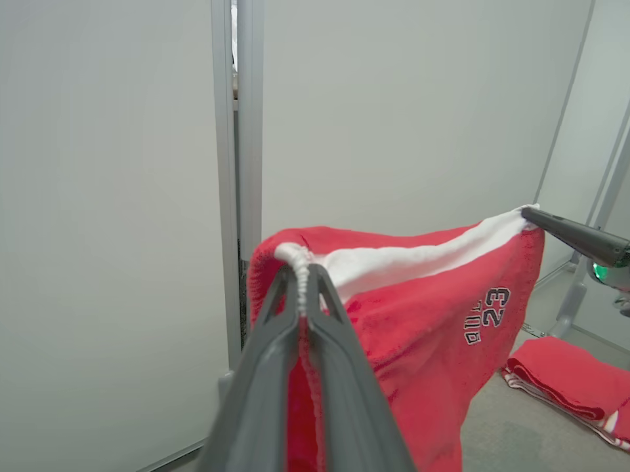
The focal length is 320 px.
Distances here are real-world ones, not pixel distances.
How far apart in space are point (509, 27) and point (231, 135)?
73.0 cm

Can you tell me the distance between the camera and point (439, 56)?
0.71 meters

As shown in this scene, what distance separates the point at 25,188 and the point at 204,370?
0.42 meters

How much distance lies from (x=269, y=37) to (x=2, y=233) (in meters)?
0.46

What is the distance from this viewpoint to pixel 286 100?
559 mm

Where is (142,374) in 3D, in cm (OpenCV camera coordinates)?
(-29.8, 24.0, 53.2)

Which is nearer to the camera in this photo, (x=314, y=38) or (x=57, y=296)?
(x=57, y=296)

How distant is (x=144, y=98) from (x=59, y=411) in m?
0.48

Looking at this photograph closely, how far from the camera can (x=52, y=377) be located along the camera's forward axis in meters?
0.44

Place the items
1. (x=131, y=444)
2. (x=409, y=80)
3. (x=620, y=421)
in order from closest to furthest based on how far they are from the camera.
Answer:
(x=620, y=421) < (x=131, y=444) < (x=409, y=80)

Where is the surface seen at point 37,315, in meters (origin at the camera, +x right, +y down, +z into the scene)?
(-0.377, 0.108, 0.414)

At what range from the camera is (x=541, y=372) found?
458 mm

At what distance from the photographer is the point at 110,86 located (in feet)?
1.32

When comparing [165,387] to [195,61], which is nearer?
[195,61]

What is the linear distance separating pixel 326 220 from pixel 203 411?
1.551 feet

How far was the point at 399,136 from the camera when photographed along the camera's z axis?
0.72 metres

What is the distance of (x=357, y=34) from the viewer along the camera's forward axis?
60.6 cm

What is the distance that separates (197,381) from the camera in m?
0.61

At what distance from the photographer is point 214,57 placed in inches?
18.55

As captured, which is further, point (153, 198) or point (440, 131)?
point (440, 131)

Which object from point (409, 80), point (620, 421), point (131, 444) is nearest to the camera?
point (620, 421)

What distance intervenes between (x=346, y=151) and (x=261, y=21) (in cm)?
27.3

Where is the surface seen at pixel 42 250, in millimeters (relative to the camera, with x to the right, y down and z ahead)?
(-354, 18, 401)
